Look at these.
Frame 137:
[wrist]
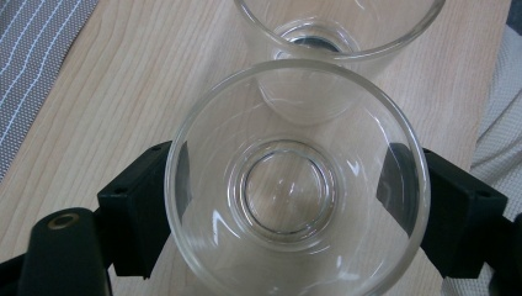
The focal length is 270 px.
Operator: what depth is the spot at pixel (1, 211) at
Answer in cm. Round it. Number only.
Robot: 17
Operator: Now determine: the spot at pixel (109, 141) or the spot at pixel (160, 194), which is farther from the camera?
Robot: spot at pixel (109, 141)
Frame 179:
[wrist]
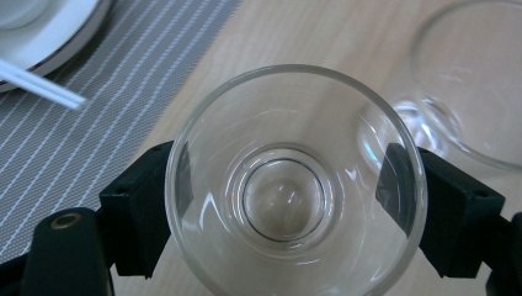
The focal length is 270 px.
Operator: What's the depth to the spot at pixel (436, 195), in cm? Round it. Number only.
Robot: 7
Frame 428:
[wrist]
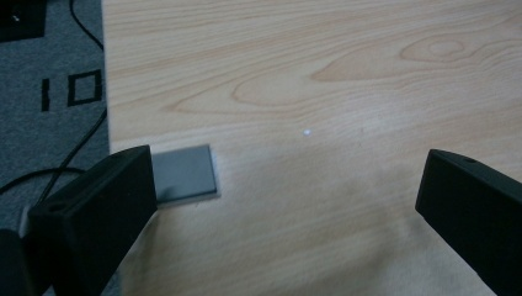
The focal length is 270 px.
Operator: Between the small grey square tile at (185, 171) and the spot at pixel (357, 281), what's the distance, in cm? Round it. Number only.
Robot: 8
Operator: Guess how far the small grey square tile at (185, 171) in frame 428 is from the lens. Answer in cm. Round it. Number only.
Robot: 11
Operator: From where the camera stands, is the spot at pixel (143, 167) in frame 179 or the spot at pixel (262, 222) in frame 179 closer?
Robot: spot at pixel (143, 167) in frame 179
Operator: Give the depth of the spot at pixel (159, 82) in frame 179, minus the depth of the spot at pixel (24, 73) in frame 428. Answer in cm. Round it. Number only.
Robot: -74
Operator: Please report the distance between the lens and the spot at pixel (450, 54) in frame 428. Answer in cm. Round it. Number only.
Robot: 16
